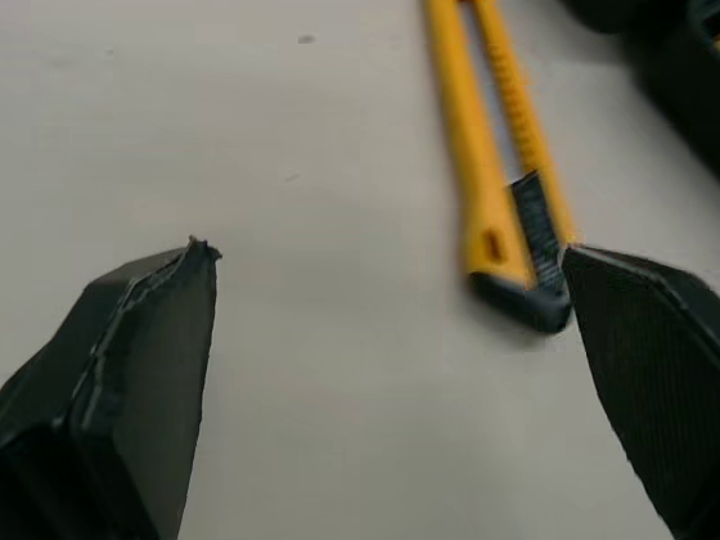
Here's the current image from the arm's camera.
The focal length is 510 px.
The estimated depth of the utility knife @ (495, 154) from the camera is 6.2in.
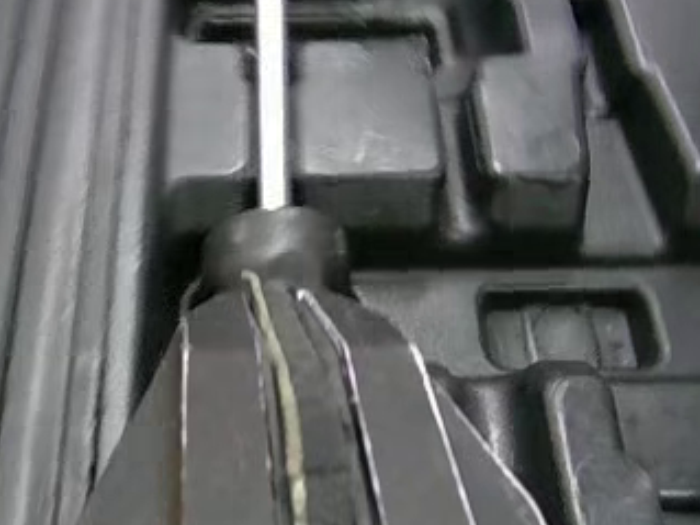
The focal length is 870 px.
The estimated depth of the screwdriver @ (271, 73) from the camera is 4.7in.
